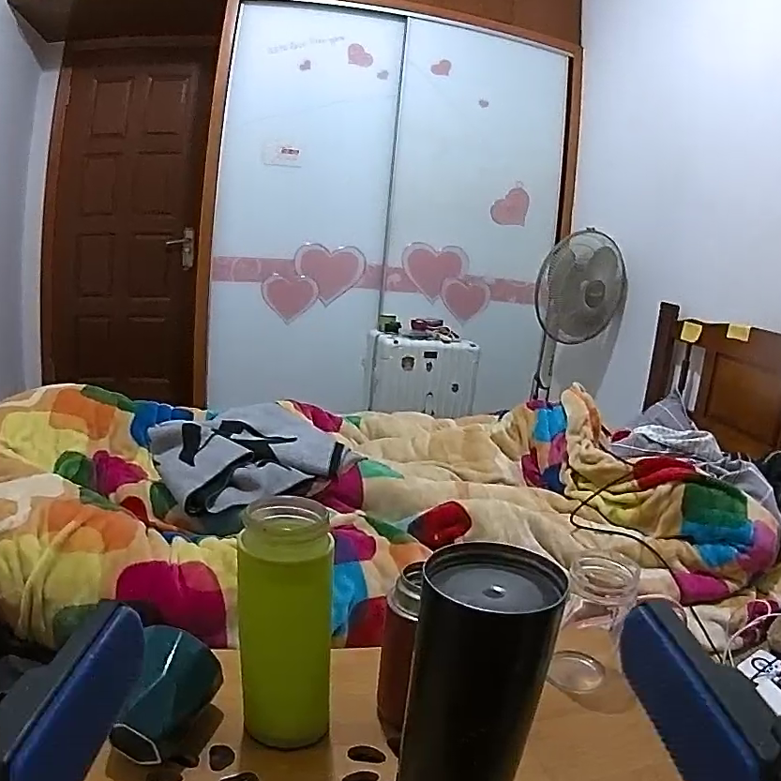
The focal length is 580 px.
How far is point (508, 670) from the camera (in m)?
0.220
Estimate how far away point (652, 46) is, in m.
1.664
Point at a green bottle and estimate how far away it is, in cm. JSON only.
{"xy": [287, 531], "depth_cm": 33.5}
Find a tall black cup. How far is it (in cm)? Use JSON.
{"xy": [489, 598], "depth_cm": 22.9}
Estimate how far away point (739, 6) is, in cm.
119.2
